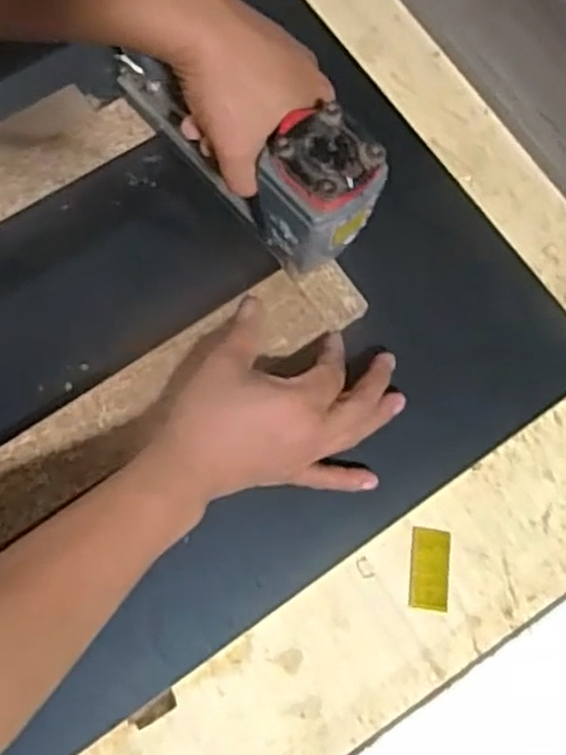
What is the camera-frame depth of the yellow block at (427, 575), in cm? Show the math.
Edges: (431, 528), (427, 611)
True size across the view ≈ 5.2 cm
Apparent size = √((431 - 427)² + (611 - 528)²) = 83 px
Focal length ≈ 750 px
Depth = focal length × true size / apparent size = 750 × 5.2 / 83 = 47.0 cm
